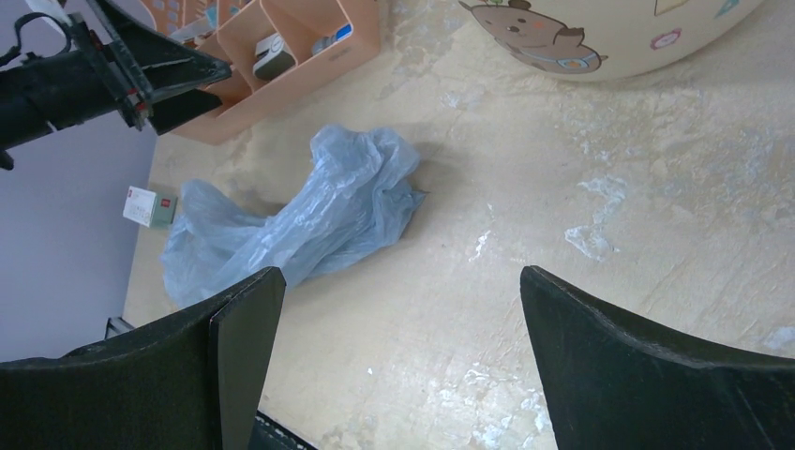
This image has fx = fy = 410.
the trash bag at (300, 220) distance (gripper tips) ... 20.0 cm
